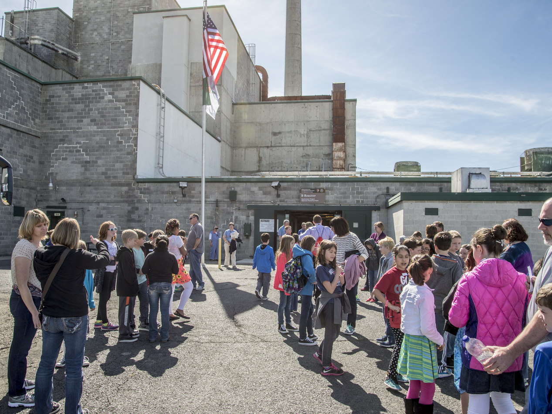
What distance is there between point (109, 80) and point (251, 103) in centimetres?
1375

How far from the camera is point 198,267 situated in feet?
30.3

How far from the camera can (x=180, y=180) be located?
59.5 feet

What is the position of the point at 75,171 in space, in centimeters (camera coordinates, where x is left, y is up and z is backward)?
(1047, 184, -1888)

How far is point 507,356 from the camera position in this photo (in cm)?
237

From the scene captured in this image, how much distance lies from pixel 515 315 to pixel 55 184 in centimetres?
2101

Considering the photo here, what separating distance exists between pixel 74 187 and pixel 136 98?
5677 millimetres

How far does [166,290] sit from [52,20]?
31.9 m

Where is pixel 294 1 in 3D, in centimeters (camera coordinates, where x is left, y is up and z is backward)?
(-186, 2056, -3595)

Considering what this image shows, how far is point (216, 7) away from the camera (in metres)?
27.4

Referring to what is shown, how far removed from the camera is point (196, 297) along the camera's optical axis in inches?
342

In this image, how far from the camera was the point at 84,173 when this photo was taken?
61.6ft

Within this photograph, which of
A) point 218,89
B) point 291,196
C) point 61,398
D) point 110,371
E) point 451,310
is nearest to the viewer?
point 451,310

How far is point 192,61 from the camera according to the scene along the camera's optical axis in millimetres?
26529

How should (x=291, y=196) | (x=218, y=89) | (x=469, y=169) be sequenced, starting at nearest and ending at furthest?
(x=469, y=169), (x=291, y=196), (x=218, y=89)

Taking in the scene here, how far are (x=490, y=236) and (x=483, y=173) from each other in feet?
43.4

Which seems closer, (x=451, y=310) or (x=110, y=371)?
(x=451, y=310)

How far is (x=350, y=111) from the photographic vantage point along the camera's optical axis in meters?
30.1

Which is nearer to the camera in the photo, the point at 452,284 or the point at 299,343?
the point at 452,284

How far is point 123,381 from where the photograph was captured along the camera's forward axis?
13.8 ft

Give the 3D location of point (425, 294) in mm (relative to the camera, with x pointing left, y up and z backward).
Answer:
(-1419, -830, -3391)

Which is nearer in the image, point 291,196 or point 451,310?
point 451,310

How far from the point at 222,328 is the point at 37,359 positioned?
8.92ft
